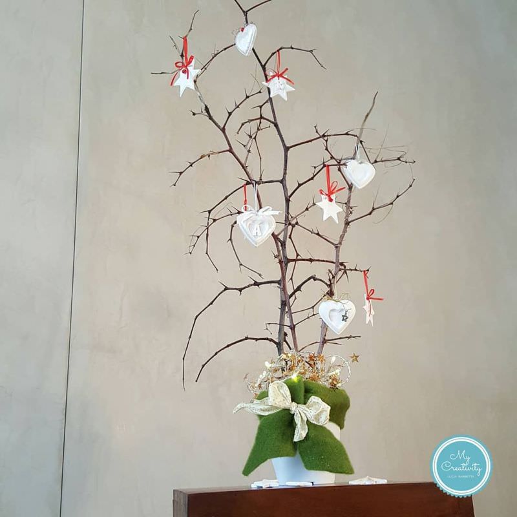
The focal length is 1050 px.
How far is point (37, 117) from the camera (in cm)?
275.6
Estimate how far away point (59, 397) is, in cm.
259.4
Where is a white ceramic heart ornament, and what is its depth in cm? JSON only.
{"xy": [256, 221], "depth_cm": 201.5}
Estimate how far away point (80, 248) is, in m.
2.72
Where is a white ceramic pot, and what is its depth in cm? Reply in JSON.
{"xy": [299, 470], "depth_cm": 189.1}
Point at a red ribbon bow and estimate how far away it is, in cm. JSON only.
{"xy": [184, 62], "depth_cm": 213.2}
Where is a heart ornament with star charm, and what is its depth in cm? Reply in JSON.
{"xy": [337, 314], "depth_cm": 206.2}
